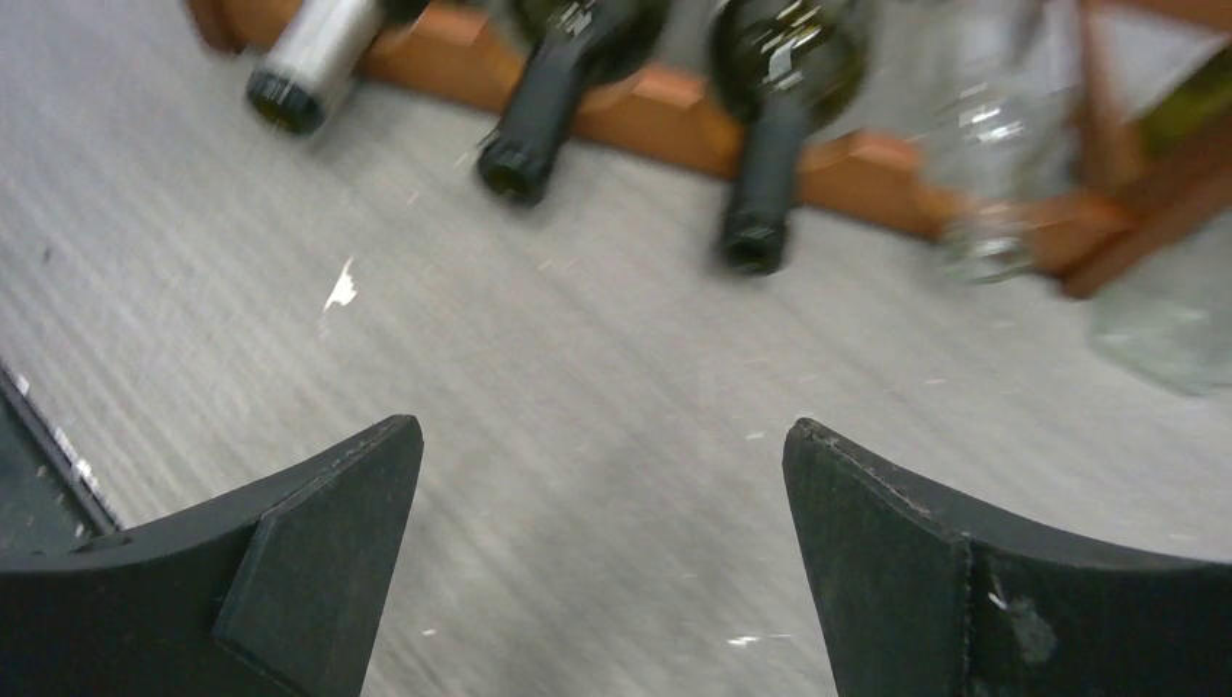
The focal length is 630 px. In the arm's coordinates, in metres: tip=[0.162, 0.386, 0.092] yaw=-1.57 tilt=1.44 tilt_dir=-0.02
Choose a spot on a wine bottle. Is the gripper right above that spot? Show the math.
Wine bottle: pixel (297, 83)
Going straight down, the gripper lands at: (570, 525)
Gap right in the image ≈ -0.112 m
Gap up in the image ≈ 0.151 m
Image right, in the arm's axes = (cos(yaw), sin(yaw)) = (cos(-1.57), sin(-1.57)) = (0.001, -1.000)
Image up, in the arm's axes = (-sin(yaw), cos(yaw)) = (1.000, 0.001)
Move = gap right × image right + gap up × image up = -0.112 × (0.001, -1.000) + 0.151 × (1.000, 0.001) = (0.151, 0.112) m
Goal = tip + move = (0.162, 0.386) + (0.151, 0.112) = (0.313, 0.498) m
Distance to move = √(0.151² + 0.112²) = 0.188 m
Lined up (within 0.02 m)? 0.188 ≥ 0.02, so no
